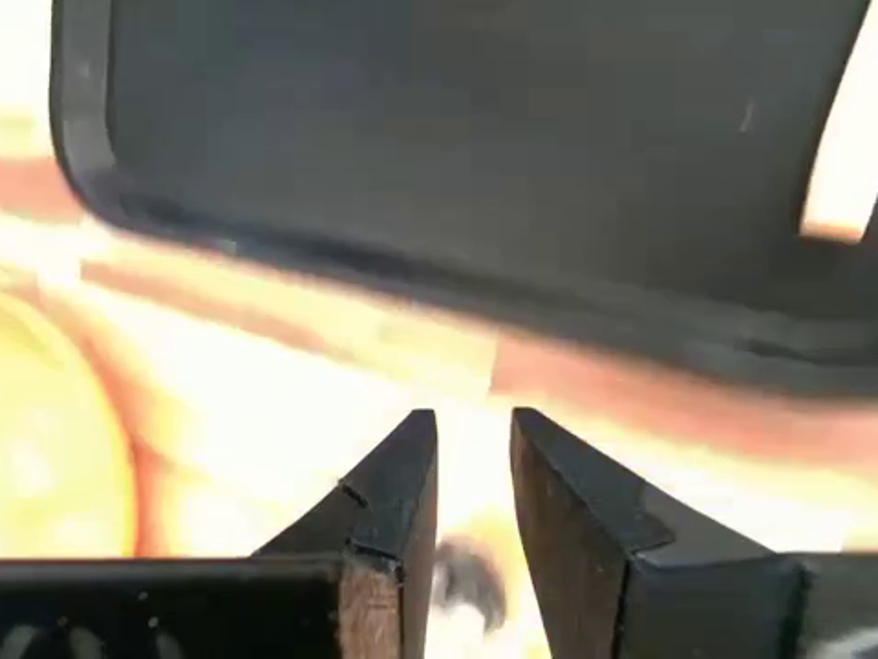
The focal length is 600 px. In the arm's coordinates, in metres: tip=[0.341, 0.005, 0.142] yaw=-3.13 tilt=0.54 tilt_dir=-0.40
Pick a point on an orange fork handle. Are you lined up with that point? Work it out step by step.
Orange fork handle: at (860, 127)
Going straight down, the gripper lands at: (619, 331)
Offset right in the picture ≈ 0.071 m
Offset up in the picture ≈ 0.071 m
Picture right, in the arm's axes = (cos(yaw), sin(yaw)) = (cos(-3.13), sin(-3.13)) = (-1.000, -0.012)
Picture up, in the arm's axes = (-sin(yaw), cos(yaw)) = (0.012, -1.000)
Move = offset right × picture right + offset up × picture up = 0.071 × (-1.000, -0.012) + 0.071 × (0.012, -1.000) = (-0.070, -0.072) m
Goal = tip + move = (0.341, 0.005) + (-0.070, -0.072) = (0.271, -0.067) m
Length of the move = √((-0.070)² + (-0.072)²) = 0.100 m
Lined up (within 0.02 m)? 0.100 ≥ 0.02, so no
